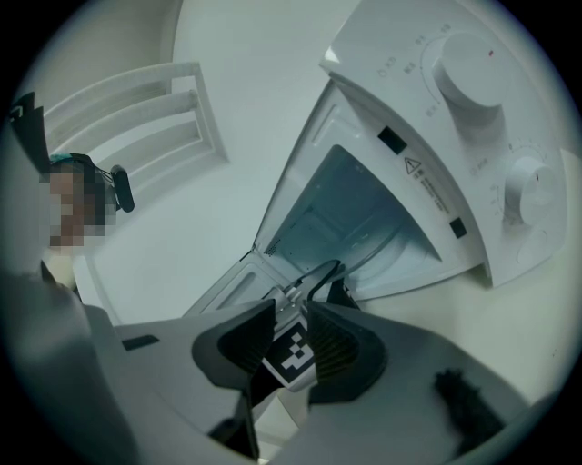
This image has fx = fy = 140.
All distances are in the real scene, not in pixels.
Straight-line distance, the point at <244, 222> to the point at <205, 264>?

Roughly 25.6 centimetres.

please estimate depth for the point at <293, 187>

Roughly 15.8 centimetres.

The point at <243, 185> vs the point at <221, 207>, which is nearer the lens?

The point at <221, 207>.

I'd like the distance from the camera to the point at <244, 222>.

Roughly 62.1 centimetres.

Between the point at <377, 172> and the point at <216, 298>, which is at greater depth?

The point at <216, 298>.

